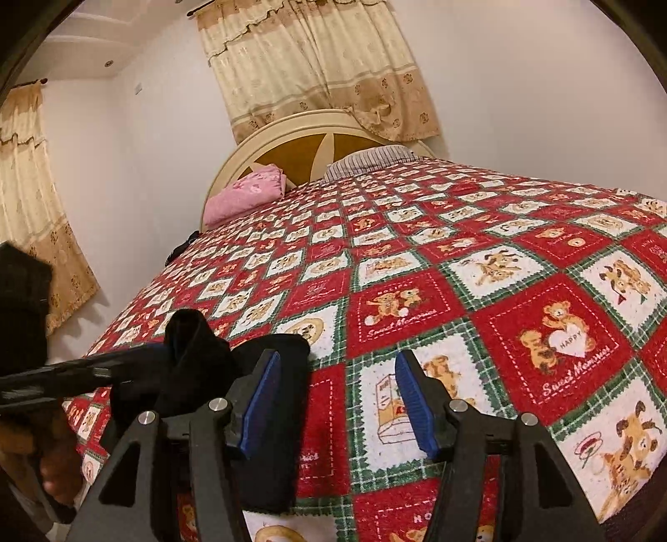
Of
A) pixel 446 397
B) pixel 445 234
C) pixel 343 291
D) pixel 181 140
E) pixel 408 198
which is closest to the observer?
pixel 446 397

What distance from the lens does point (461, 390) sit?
0.121 metres

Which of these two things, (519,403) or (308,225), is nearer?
(519,403)

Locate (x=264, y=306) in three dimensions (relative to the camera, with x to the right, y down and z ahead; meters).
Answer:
(-0.103, 0.028, 0.353)

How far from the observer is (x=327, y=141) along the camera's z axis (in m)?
1.638

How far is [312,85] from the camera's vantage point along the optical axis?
1.469 meters

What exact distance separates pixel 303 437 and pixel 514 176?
85.8cm

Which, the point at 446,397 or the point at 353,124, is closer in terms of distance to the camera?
the point at 446,397

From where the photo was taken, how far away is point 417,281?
232 mm

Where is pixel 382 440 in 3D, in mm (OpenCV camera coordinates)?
(26, 86, 124)

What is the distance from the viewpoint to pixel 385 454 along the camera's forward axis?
0.116 m

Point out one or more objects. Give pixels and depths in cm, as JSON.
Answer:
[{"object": "red teddy-bear patchwork quilt", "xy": [479, 267], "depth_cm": 20.2}, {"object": "black cloth pants", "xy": [286, 396], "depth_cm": 15.9}]

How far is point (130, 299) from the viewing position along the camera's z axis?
1.526 metres

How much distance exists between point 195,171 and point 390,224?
6.508 ft

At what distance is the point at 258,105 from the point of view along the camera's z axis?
4.962 ft

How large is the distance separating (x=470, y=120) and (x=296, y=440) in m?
2.212

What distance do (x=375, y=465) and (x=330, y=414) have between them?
0.049 meters

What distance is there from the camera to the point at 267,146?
5.431 feet
